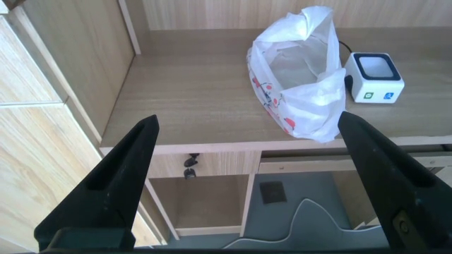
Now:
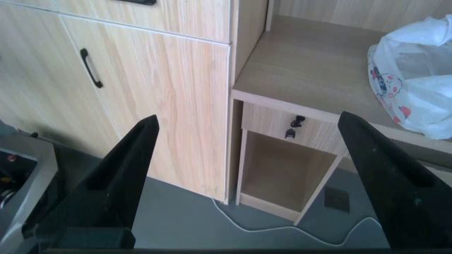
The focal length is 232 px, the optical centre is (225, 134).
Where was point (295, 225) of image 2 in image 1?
[241, 236]
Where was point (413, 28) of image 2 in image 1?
[279, 26]
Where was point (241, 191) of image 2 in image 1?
[175, 227]
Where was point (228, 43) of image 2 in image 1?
[61, 101]
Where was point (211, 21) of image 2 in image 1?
[19, 81]
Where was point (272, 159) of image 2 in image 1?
[200, 177]
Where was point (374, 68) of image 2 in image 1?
[254, 76]
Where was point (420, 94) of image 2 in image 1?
[297, 104]
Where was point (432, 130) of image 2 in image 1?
[318, 138]
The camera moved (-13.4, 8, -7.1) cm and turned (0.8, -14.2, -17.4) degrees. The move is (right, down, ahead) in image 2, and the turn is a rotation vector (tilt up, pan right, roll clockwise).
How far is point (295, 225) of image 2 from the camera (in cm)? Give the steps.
Same point in image 1: (241, 236)
Lens distortion: small
Without the rotation = (241, 236) rotated by (-0.8, 14.2, 17.4) degrees = (267, 252)
Disparity in x = 267 - 295 = -28 px
Pixels from centre = 267 - 225 = 42 px
Depth = (focal length * move right - pixels from centre * move ahead) / disparity = (232 * (-13.4) - 42 * (-7.1)) / (-28) = (-3108.8 - (-298.2)) / (-28) = -2810.6 / (-28) = 100.4 cm
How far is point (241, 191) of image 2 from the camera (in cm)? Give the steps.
Same point in image 1: (175, 227)
Lens distortion: small
Without the rotation = (175, 227) rotated by (-0.8, 14.2, 17.4) degrees = (207, 217)
Disparity in x = 207 - 241 = -34 px
Pixels from centre = 207 - 225 = -18 px
Depth = (focal length * move right - pixels from centre * move ahead) / disparity = (232 * (-13.4) - (-18) * (-7.1)) / (-34) = (-3108.8 - 127.8) / (-34) = -3236.6 / (-34) = 95.2 cm
